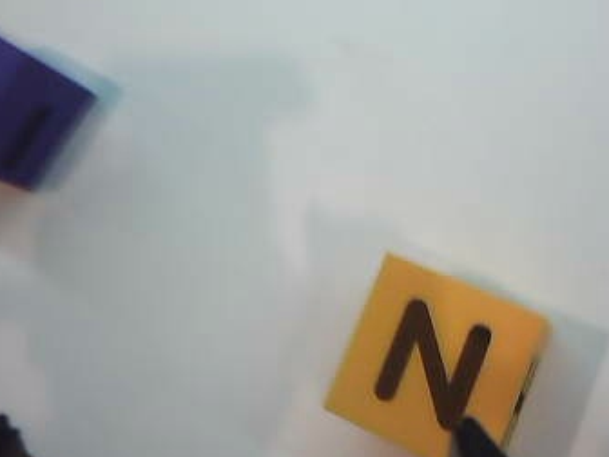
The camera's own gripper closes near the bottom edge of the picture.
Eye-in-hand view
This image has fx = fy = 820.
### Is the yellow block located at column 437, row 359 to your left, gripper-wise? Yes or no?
No

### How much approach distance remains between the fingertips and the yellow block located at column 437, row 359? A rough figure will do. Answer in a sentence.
Along the gripper's pointing direction, the yellow block located at column 437, row 359 lies ahead of the fingertips by 4 in.

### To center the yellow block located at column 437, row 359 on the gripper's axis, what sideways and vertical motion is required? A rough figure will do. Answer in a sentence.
It's 2 in right and 4 in down in the gripper's frame.

